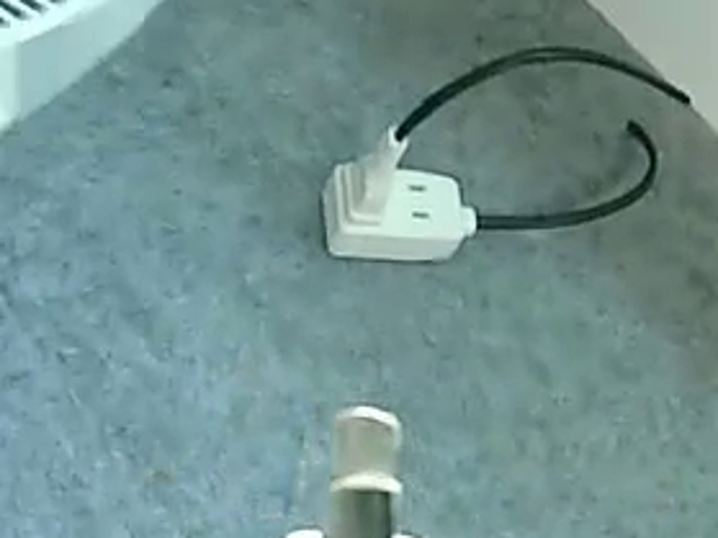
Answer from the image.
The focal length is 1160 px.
Of point (47, 400) and point (202, 111), which has the smaller depth?
Point (47, 400)
Guess how far point (37, 145) is from the lens.
16 inches
which one closer to camera, point (557, 83) or point (322, 250)?
Point (322, 250)
Range to point (549, 310)?
18 inches
What is the Euclidean distance between point (549, 310) and point (557, 83)?
4 inches
Estimate depth: point (294, 173).
17 inches
I want to know how far point (47, 400) is from point (202, 111).
5 inches
